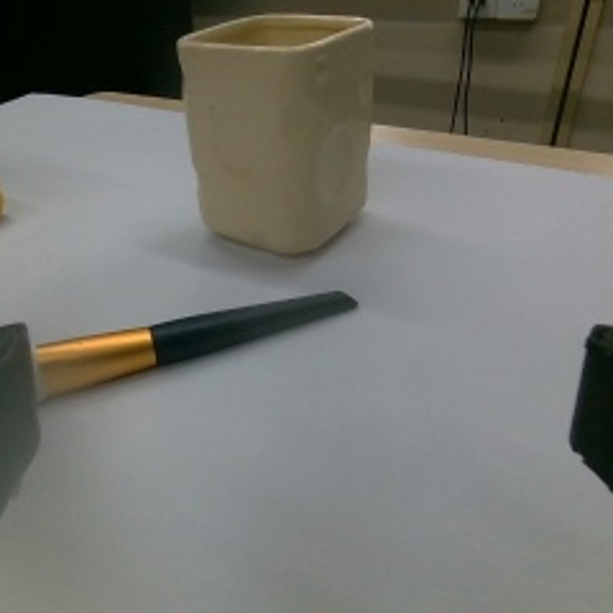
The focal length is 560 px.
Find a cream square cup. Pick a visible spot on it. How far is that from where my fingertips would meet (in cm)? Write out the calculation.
Where the fingertips would meet: pixel (296, 337), depth ~ 11.2 cm
Cream square cup: pixel (277, 70), depth ~ 24.3 cm
Ahead = object depth - fingertip depth = 24.3 - 11.2 = 13.1 cm
Right of the fingertips ~ 0.2 cm
Down from the fingertips ~ -11.0 cm
Distance = sqrt(ahead**2 + right**2 + down**2) = sqrt(13.1**2 + 0.2**2 + (-11.0)**2) = 17.1 cm
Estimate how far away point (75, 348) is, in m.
0.23
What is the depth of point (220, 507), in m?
0.18
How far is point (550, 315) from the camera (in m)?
0.25
